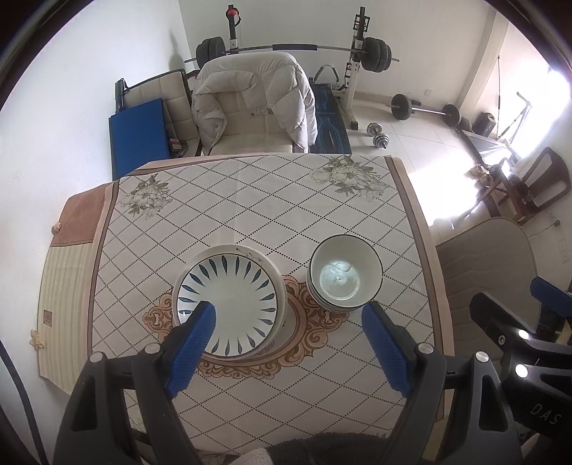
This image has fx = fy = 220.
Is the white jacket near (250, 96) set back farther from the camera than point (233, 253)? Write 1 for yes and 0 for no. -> 1
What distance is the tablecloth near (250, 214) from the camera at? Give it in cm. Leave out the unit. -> 46
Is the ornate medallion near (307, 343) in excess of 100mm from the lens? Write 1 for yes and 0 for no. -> 1
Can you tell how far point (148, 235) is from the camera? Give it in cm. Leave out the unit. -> 45
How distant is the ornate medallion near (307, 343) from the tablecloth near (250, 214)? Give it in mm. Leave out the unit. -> 287
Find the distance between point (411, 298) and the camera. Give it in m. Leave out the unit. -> 0.38
